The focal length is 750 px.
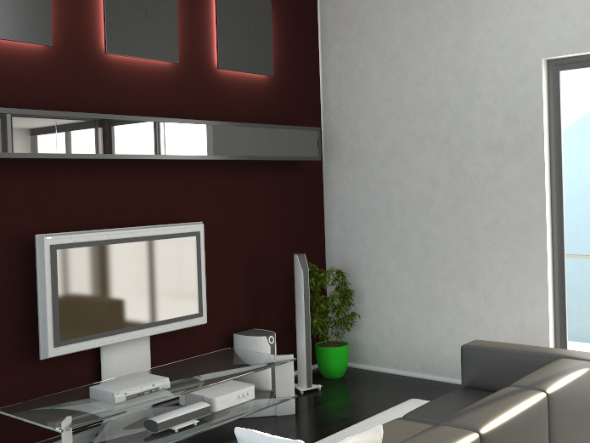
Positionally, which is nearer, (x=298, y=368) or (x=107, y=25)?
(x=107, y=25)

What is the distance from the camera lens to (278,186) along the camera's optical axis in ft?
22.6

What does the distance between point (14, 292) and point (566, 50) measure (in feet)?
14.4

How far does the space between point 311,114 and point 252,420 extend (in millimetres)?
2987

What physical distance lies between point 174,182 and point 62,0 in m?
1.58

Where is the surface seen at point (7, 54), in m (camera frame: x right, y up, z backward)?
(-1.86, 1.08, -4.88)

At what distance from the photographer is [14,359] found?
4951 millimetres

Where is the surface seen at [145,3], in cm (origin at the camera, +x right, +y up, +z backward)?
(-113, 164, -565)

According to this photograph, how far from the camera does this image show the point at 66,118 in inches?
192

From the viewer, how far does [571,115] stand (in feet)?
19.2

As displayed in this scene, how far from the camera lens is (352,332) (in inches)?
286

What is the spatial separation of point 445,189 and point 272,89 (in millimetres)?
1796

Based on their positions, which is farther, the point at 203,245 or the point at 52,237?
the point at 203,245

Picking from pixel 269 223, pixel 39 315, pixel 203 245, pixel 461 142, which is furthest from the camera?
pixel 269 223

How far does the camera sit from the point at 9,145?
4591mm

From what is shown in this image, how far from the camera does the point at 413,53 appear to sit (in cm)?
664

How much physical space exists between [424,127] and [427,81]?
16.1 inches

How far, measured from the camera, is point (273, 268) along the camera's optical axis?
6847 mm

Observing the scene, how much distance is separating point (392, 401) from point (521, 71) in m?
2.85

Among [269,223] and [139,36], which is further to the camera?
[269,223]

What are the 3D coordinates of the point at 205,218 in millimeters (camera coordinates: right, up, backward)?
(-738, 29, -6206)

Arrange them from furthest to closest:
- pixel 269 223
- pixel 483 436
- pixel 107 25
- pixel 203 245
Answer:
1. pixel 269 223
2. pixel 203 245
3. pixel 107 25
4. pixel 483 436

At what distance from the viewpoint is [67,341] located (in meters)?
5.02
